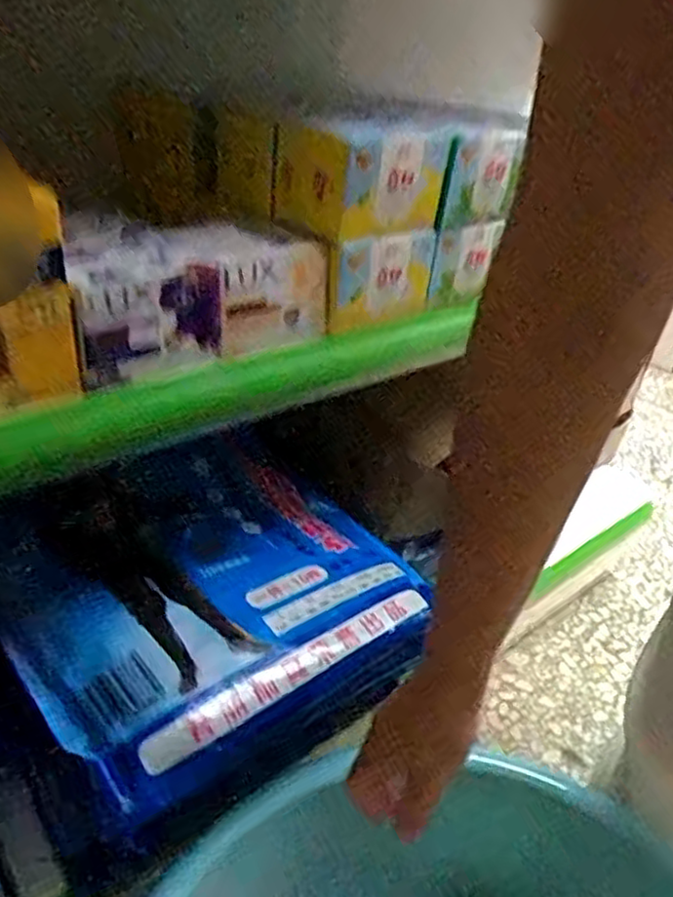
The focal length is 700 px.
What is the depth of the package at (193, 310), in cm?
44.7
